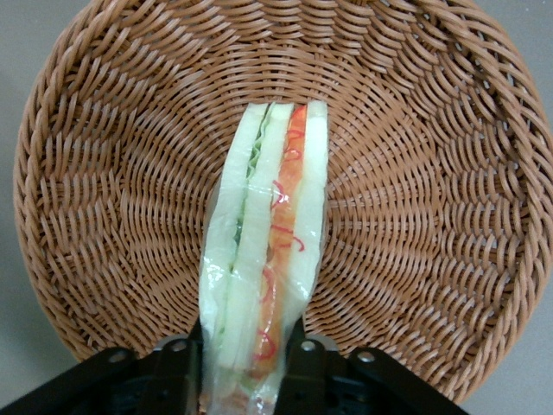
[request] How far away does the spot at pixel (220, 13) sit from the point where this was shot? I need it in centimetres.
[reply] 18.0cm
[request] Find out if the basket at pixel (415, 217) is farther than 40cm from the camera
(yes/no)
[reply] no
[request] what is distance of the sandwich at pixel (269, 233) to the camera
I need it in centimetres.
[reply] 14.4cm
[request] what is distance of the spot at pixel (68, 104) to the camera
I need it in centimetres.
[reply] 18.5cm
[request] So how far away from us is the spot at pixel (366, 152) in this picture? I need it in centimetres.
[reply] 20.7cm
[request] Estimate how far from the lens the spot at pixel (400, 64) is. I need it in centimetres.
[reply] 18.4cm
